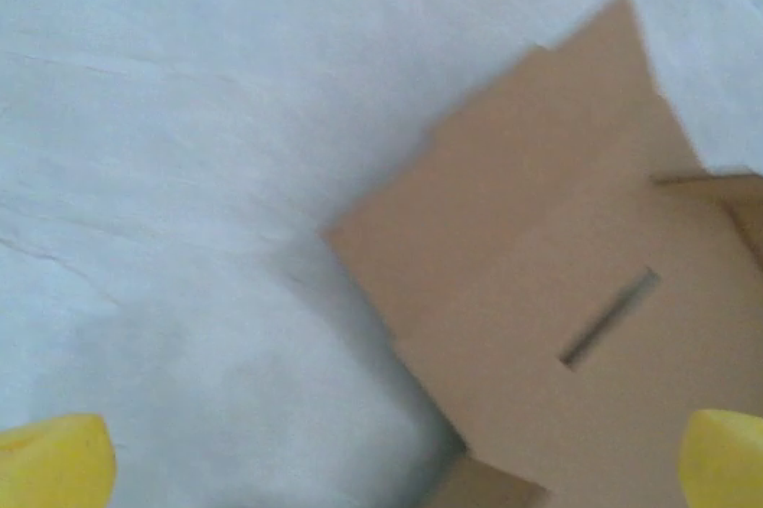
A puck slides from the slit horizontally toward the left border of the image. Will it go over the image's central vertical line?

yes

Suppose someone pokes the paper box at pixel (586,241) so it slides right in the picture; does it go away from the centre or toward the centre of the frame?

away from the centre

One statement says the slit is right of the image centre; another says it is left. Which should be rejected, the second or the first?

the second

